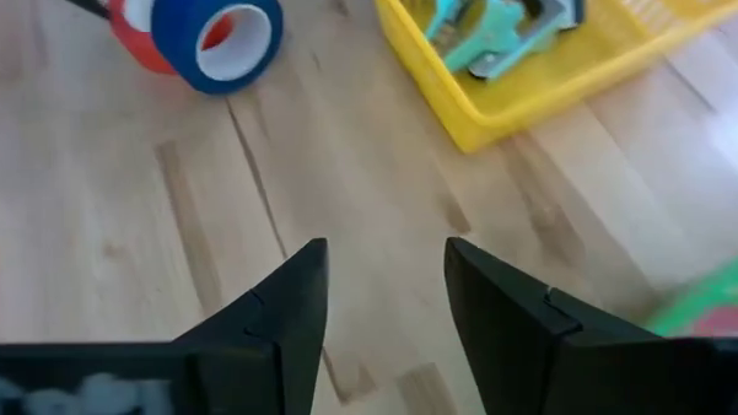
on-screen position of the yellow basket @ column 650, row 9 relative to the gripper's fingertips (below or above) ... above
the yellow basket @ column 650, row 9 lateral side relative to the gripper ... right
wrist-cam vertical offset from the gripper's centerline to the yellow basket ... 7.4 cm up
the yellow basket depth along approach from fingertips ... 13.9 cm
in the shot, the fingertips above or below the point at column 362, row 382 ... above
